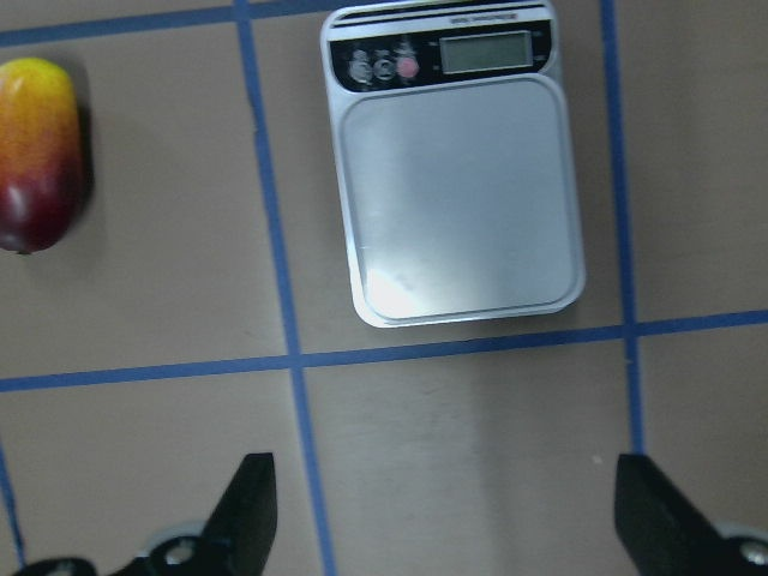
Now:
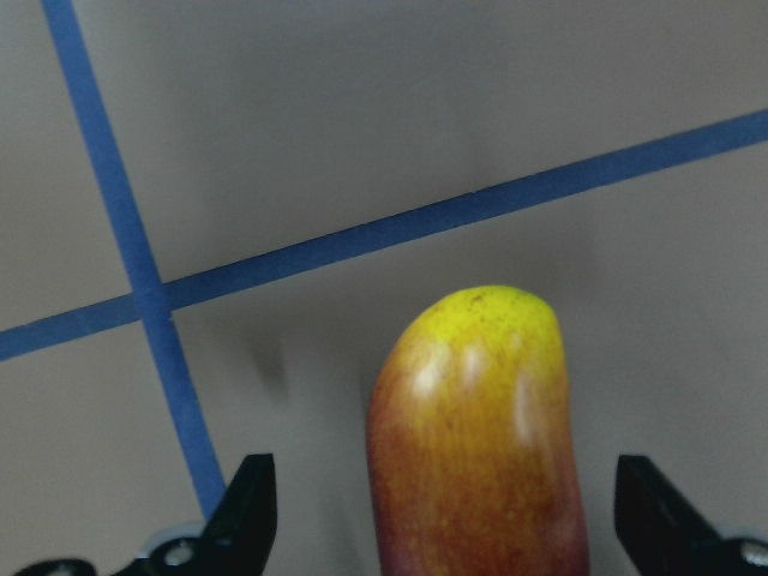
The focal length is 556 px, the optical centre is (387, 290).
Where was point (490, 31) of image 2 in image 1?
out of view
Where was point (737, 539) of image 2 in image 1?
on the gripper
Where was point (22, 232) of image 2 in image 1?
out of view
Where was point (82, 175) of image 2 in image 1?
out of view
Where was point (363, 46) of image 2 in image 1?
out of view
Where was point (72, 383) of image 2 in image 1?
out of view
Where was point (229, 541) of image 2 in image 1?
on the gripper
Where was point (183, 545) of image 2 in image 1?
on the gripper
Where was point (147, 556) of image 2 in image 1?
on the gripper
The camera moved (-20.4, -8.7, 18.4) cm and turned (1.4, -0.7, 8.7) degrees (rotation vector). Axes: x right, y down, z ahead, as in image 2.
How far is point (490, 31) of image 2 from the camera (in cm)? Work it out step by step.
Match in image 1: out of view, so can't triangulate
Depth ~ 17.7 cm
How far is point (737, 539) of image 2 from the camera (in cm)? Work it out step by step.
Match in image 1: it moves with the camera, so can't triangulate
Depth ~ 10.4 cm
